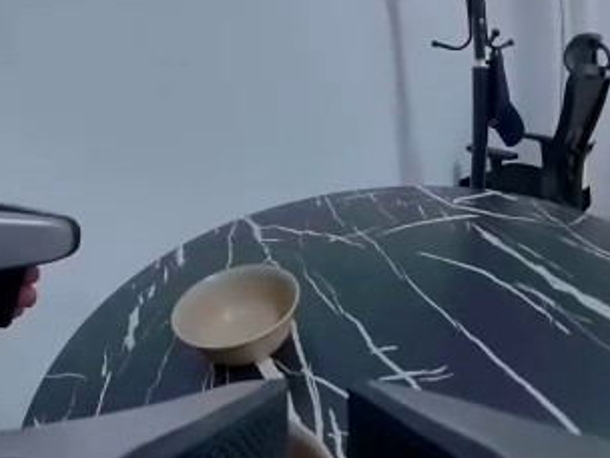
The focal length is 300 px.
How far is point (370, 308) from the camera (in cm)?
30.4
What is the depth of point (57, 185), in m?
0.531
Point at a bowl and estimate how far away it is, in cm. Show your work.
Pixel: (235, 316)
Endpoints: (171, 315), (291, 315)
Apparent size = 291 - 171 = 120 px
Actual size ≈ 11.3 cm
Distance = focal length · actual size / apparent size = 300 · 11.3 / 120 = 28.2 cm
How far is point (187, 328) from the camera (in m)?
0.250
